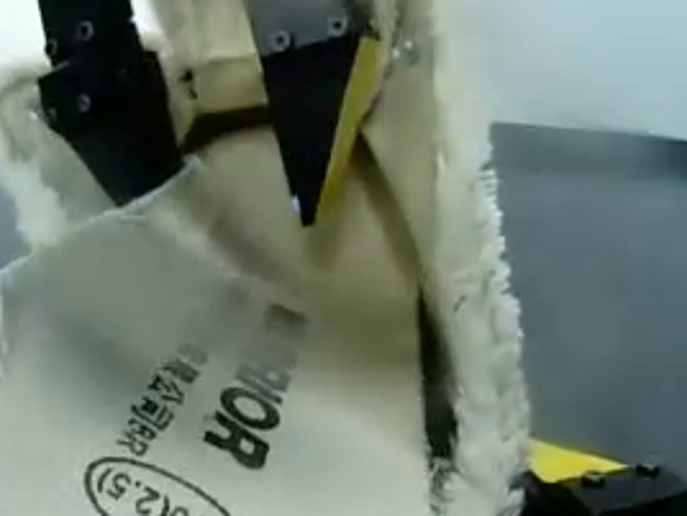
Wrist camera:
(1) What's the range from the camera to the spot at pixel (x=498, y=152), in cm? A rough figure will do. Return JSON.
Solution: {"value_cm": 31}
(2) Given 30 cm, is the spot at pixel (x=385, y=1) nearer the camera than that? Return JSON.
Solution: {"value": true}
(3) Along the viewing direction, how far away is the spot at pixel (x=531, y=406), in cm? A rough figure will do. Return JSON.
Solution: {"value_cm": 14}
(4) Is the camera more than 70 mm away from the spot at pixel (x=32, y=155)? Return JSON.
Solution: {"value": true}
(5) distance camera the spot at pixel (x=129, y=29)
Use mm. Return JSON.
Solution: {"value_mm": 115}
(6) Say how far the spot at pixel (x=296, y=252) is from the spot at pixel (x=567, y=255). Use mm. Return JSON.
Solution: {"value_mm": 145}
